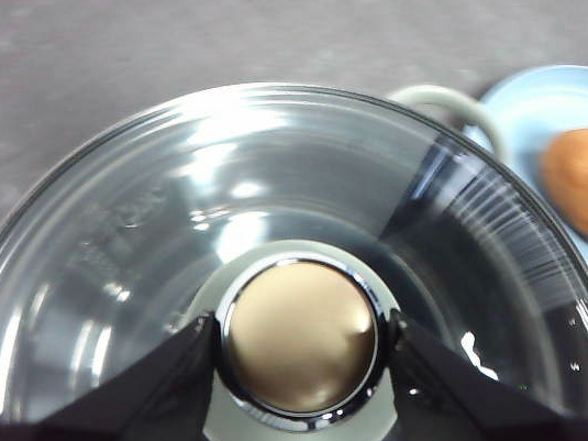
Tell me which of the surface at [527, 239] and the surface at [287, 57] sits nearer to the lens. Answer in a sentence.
Of the surface at [527, 239] and the surface at [287, 57], the shallower in depth is the surface at [527, 239].
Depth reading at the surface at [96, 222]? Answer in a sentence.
The surface at [96, 222] sits 20.8 centimeters from the camera.
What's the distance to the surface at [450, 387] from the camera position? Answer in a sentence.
In this image, the depth of the surface at [450, 387] is roughly 8.8 centimeters.
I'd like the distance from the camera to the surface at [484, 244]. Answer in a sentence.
The estimated depth of the surface at [484, 244] from the camera is 21.9 centimeters.
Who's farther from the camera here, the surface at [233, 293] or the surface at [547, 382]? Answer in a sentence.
For the surface at [233, 293] versus the surface at [547, 382], the deeper object is the surface at [547, 382].
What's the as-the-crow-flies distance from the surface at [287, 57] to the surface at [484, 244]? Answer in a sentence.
The direct distance between the surface at [287, 57] and the surface at [484, 244] works out to 24.1 centimeters.
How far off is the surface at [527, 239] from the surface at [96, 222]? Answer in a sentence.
The surface at [527, 239] lies at a distance from the surface at [96, 222] of about 18.0 centimeters.
